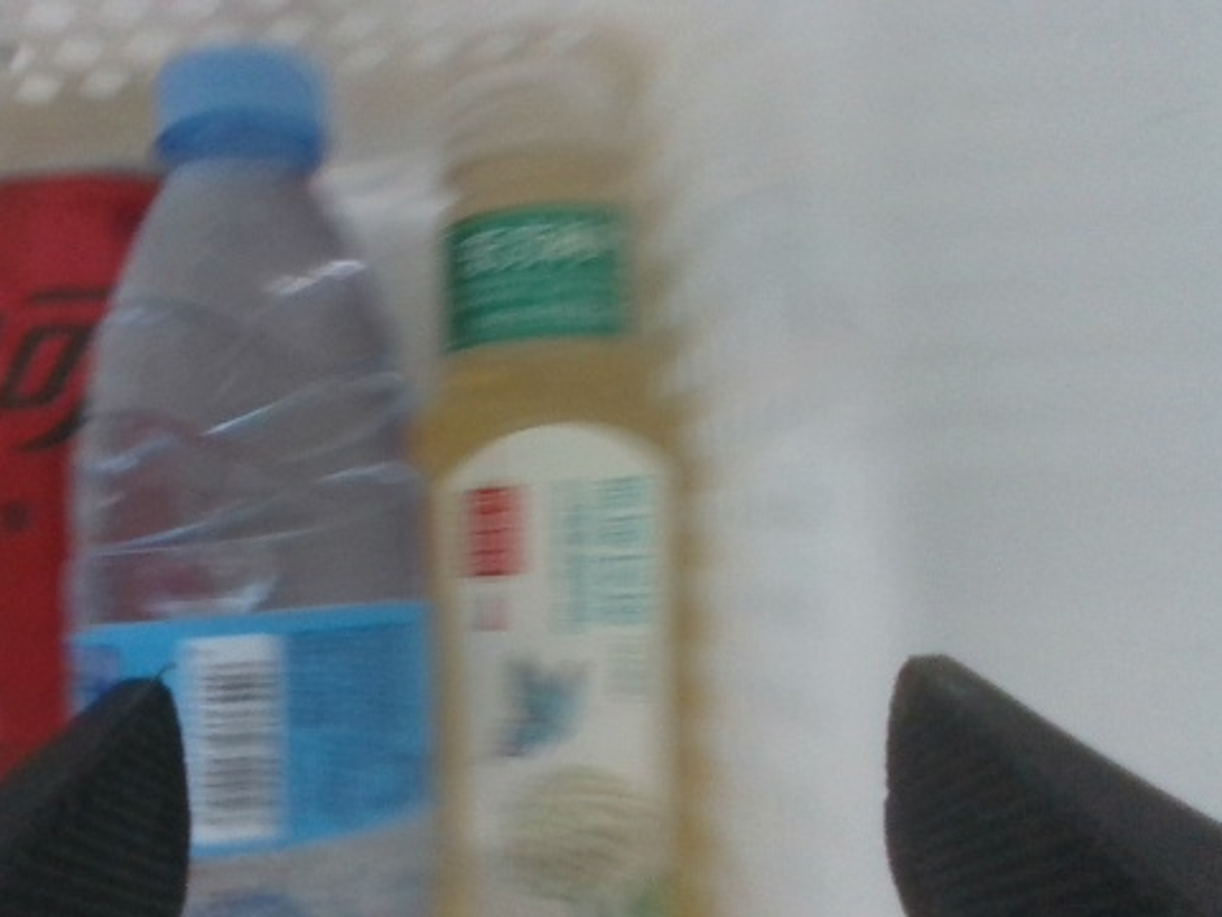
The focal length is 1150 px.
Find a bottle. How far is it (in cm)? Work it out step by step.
Position in the image: (250, 487)
Edge pixels: (73, 490), (417, 476)
Size in the image = √((417 − 73)² + (490 − 476)²) = 344 px
Actual size ≈ 6.2 cm
Distance from the camera = focal length × actual size ÷ size in the image = 1150 × 6.2 ÷ 344 = 20.7 cm
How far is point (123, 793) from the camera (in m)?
0.10
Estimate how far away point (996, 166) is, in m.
0.30
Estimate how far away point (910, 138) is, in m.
0.30
